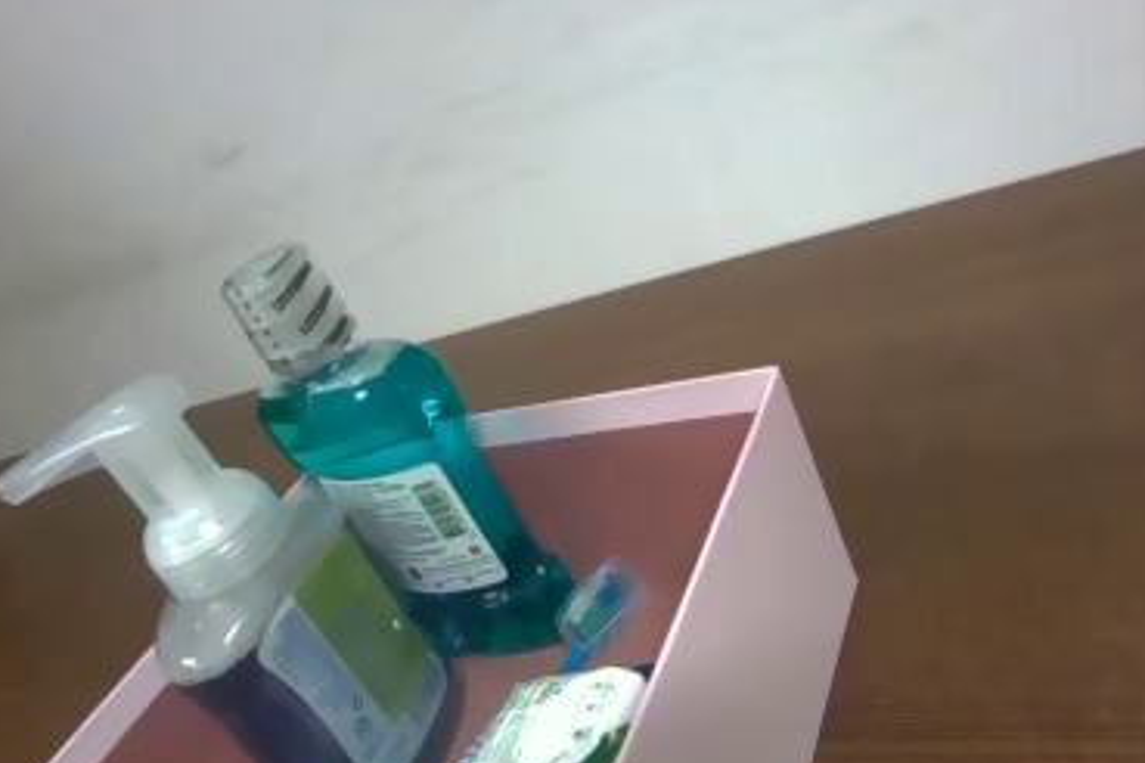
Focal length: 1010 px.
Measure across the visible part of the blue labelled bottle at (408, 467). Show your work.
Real span ~ 17.5 cm
Edges: (251, 264), (546, 644)
Span in pixels = sqrt((546 - 251)**2 + (644 - 264)**2) = 481 px
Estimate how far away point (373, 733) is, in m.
0.34
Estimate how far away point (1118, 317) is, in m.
0.42
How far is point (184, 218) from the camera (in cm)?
74.0
